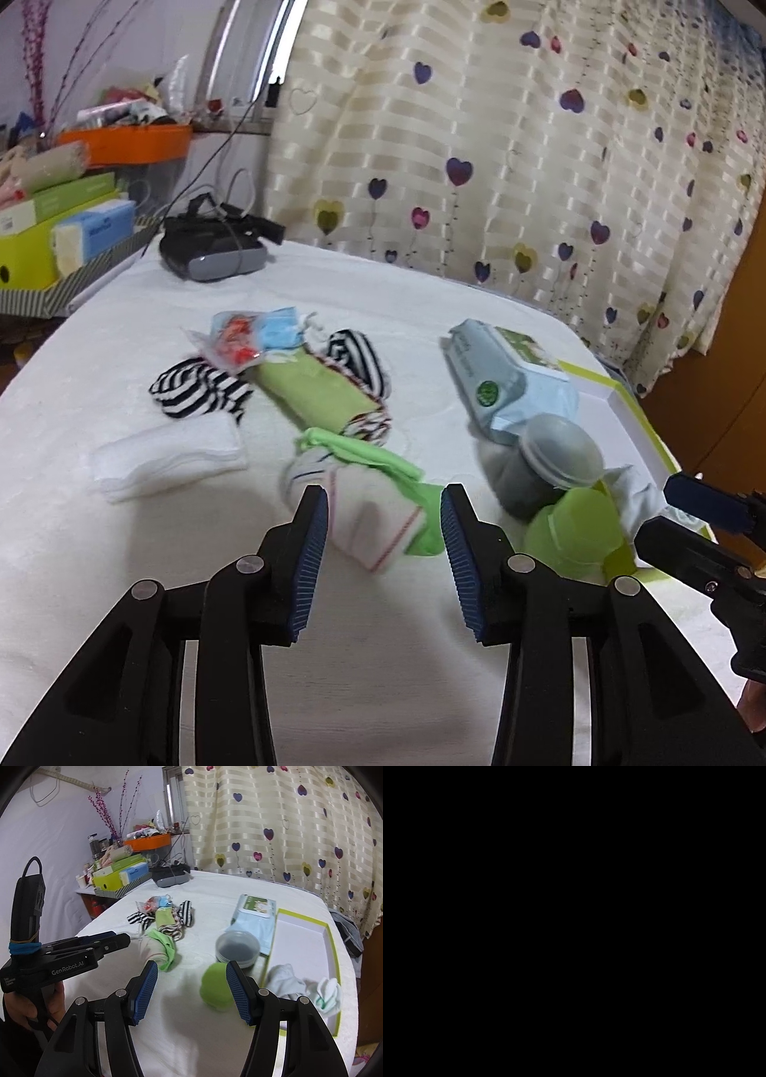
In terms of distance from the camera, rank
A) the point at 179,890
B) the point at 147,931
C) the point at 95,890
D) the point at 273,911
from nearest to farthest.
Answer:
the point at 273,911, the point at 147,931, the point at 179,890, the point at 95,890

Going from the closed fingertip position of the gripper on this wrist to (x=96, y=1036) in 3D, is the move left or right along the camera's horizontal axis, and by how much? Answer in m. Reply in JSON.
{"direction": "left", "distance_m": 0.051}

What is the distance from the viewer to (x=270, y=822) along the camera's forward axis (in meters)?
0.492

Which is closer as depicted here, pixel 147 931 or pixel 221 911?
pixel 147 931

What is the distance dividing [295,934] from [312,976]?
0.385 ft

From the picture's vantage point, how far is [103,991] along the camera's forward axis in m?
0.222

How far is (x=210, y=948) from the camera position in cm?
29.0

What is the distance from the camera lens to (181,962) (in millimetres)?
270

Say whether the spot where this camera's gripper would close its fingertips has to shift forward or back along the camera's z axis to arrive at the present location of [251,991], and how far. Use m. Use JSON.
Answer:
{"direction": "back", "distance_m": 0.054}

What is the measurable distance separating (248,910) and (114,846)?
3.490 ft

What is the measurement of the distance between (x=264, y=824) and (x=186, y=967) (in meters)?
0.737

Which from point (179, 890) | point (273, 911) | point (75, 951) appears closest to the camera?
point (75, 951)

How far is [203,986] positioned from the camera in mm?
168

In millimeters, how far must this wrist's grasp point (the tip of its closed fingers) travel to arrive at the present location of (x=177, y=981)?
124

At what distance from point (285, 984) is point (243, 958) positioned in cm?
7.1

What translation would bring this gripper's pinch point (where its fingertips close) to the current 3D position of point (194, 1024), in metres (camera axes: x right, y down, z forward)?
(0.005, 0.102, 0.047)

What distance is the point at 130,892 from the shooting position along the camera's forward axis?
609 millimetres

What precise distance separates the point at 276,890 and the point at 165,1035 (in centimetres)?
53.8

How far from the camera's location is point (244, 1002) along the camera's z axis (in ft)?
0.237

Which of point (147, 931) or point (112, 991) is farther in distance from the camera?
point (147, 931)

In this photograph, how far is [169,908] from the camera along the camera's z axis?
367 mm

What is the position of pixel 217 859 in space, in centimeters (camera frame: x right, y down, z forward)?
(14.1, -34.6, 69.7)

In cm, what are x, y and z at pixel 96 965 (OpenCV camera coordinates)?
(-8.4, 3.5, 10.9)

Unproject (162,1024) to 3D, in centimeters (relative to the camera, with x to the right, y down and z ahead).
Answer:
(-4.1, 14.3, 17.8)

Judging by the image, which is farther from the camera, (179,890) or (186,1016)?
(179,890)

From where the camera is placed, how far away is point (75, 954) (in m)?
0.093

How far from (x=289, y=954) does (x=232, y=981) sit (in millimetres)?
222
